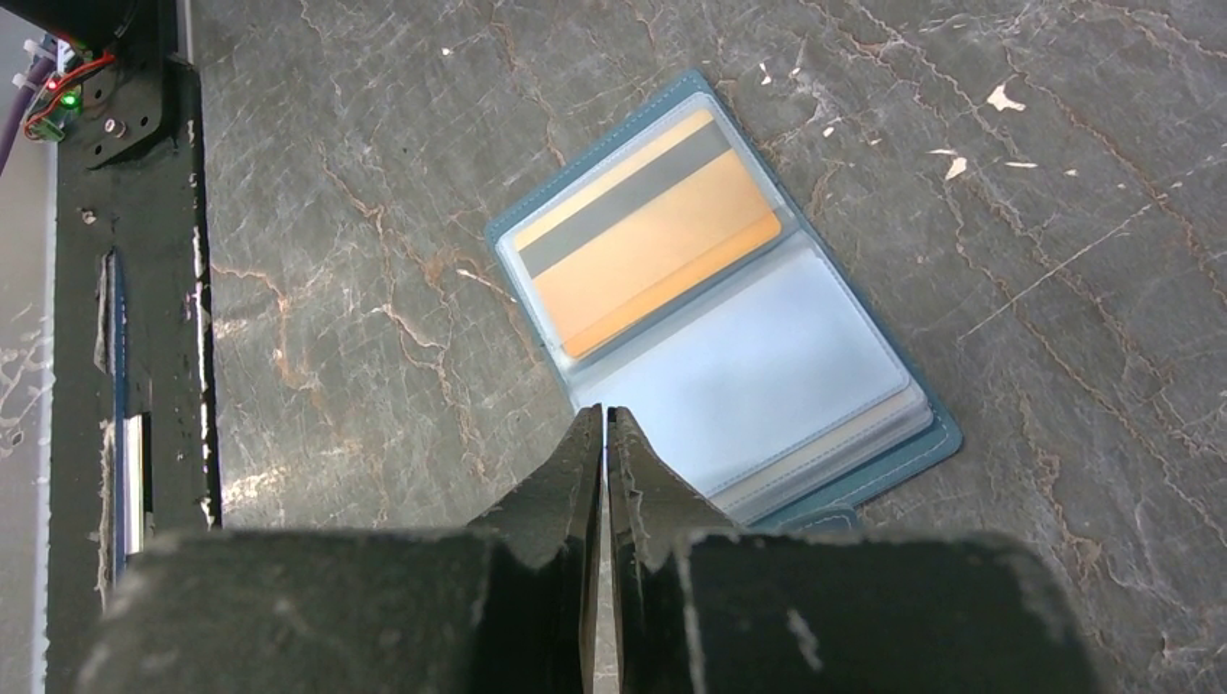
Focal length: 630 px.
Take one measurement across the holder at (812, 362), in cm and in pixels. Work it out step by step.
True span ≈ 15.3 cm
Opposite edges: (579, 159), (831, 505)
Span in the image = √((831 − 579)² + (505 − 159)²) = 428 px
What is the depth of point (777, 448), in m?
0.186
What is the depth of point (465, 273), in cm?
26.0
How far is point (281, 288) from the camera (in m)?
0.300
